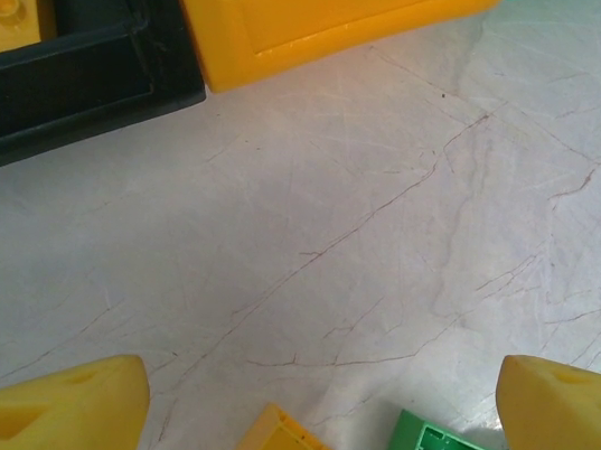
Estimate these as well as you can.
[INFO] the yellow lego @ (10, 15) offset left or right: 9.7 cm to the left
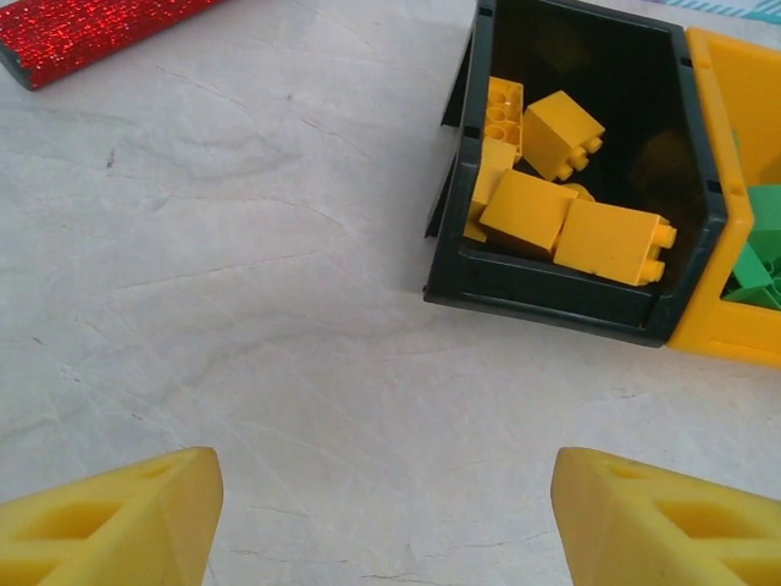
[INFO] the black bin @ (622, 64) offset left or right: 14.4 cm to the right
